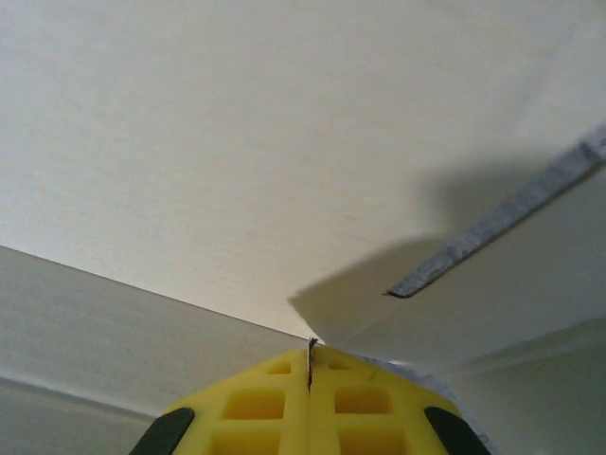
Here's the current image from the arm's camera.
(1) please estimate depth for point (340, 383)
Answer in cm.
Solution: The depth is 7.2 cm.
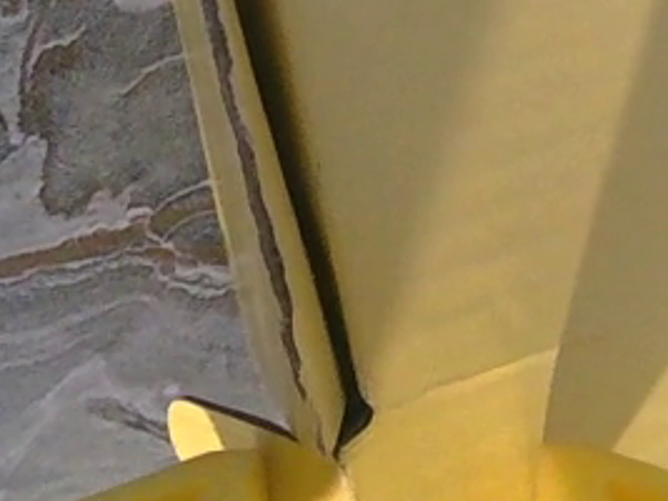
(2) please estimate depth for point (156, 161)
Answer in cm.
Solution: The depth is 11.1 cm.
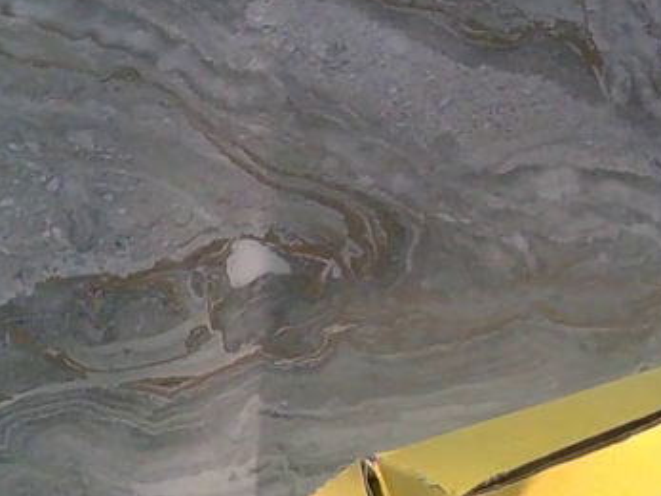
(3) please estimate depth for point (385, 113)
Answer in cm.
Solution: The depth is 31.2 cm.
